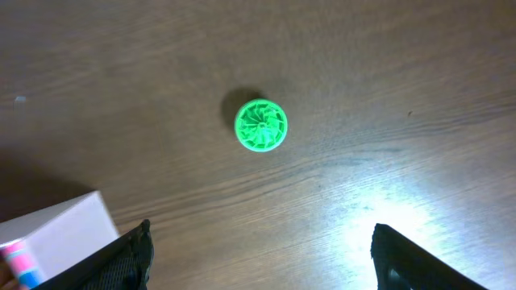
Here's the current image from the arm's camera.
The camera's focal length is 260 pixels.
Operator: Give your best guess for how wide the green round latticed toy at pixel column 260, row 121 is. (Unit: centimeters) Leave out the unit.
Robot: 5.2
Operator: How far is the green round latticed toy at pixel column 260, row 121 from me, looking through this camera (centimeters)? Leave out the unit.
Robot: 25.5
